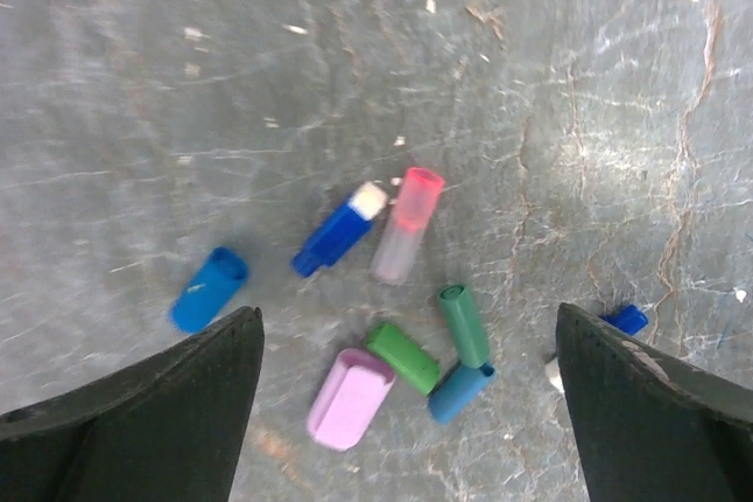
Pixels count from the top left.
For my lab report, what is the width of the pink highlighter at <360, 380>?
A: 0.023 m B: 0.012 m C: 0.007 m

A

